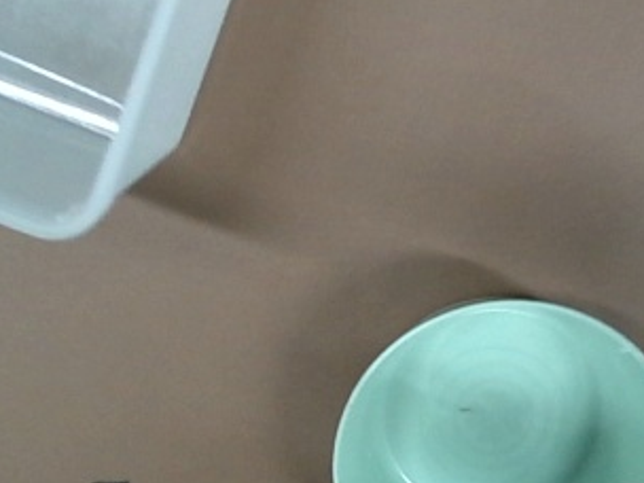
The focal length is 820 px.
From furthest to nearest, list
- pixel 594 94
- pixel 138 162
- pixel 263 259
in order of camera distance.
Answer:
pixel 263 259 → pixel 594 94 → pixel 138 162

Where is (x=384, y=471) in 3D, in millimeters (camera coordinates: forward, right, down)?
(319, 25, 89)

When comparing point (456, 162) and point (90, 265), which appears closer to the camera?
point (456, 162)

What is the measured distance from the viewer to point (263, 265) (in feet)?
1.029

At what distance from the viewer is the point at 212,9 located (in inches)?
10.33

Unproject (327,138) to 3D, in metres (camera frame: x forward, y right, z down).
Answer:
(0.301, 0.003, -0.038)

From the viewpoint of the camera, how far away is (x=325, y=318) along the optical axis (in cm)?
31.6

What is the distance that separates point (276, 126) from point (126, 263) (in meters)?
0.077

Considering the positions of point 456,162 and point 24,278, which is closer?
point 456,162

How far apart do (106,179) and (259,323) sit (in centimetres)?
11.8

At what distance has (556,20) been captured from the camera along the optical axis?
0.934ft

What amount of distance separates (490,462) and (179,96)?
18.4cm

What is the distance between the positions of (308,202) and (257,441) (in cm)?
9.8

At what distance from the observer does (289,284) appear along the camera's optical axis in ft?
1.032

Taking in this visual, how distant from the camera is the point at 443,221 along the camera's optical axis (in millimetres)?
304

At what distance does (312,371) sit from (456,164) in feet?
0.319

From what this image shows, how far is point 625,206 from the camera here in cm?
29.7

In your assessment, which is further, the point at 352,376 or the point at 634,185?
the point at 352,376

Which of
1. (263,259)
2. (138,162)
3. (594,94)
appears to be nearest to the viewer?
(138,162)

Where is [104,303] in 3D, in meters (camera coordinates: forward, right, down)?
(0.322, -0.081, 0.023)

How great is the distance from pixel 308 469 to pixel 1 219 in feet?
0.548

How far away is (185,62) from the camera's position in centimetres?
24.8

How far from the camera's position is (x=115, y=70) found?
30.3 cm
